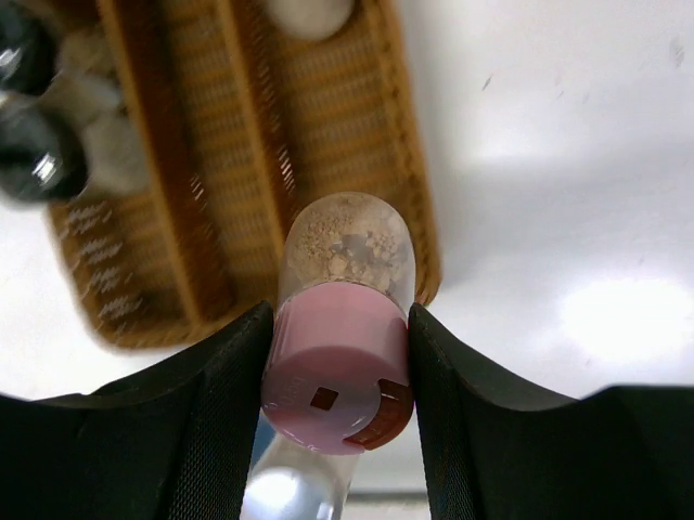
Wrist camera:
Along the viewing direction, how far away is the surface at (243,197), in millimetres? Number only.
351

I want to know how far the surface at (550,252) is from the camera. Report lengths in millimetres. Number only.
318

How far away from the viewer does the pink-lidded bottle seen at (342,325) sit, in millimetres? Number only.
120

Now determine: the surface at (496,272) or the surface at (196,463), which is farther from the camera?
surface at (496,272)

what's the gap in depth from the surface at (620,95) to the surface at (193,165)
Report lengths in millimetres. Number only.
62

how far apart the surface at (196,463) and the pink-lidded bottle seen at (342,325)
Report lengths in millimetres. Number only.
51

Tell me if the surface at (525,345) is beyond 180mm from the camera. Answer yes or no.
yes

